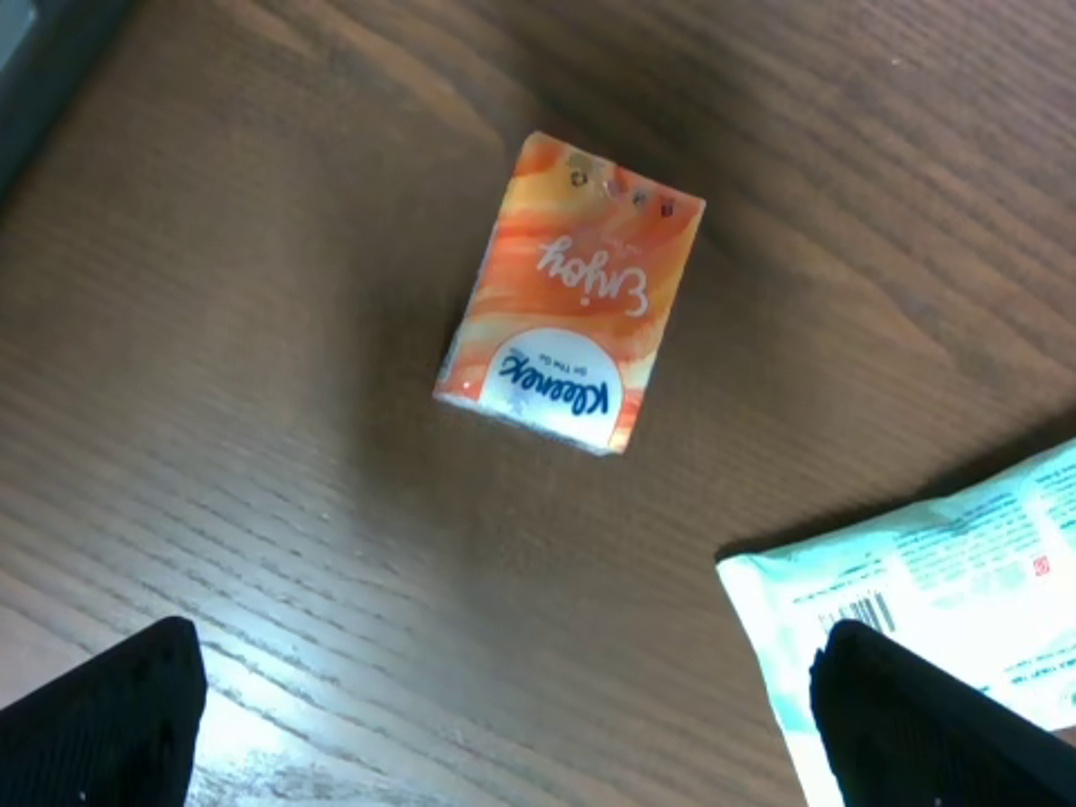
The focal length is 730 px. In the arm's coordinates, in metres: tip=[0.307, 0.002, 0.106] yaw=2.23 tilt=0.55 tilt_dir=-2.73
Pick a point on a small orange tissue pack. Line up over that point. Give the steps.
Small orange tissue pack: pixel (595, 232)
Going straight down, the gripper lands at: (436, 551)
Offset right in the picture ≈ 0.038 m
Offset up in the picture ≈ 0.087 m
Picture right, in the arm's axes = (cos(yaw), sin(yaw)) = (cos(2.23), sin(2.23)) = (-0.612, 0.790)
Picture up, in the arm's axes = (-sin(yaw), cos(yaw)) = (-0.790, -0.612)
Move = offset right × picture right + offset up × picture up = 0.038 × (-0.612, 0.790) + 0.087 × (-0.790, -0.612) = (-0.092, -0.023) m
New position = tip + move = (0.307, 0.002) + (-0.092, -0.023) = (0.215, -0.021) m
Length of the move = √((-0.092)² + (-0.023)²) = 0.095 m
Lined up already (within 0.02 m)? 0.095 ≥ 0.02, so no
